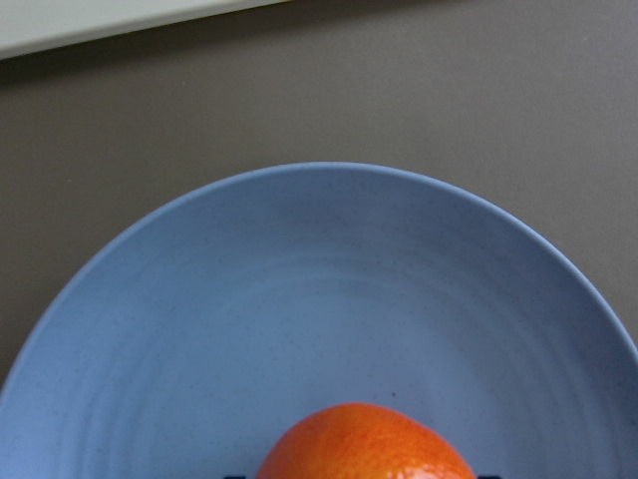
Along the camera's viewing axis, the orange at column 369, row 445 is 13 centimetres out.
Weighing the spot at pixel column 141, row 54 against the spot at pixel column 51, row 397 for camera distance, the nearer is the spot at pixel column 51, row 397.
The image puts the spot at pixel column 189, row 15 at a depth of 20 centimetres.
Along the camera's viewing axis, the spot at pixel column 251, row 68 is 20 centimetres out.
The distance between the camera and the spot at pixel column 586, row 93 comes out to 20 centimetres.
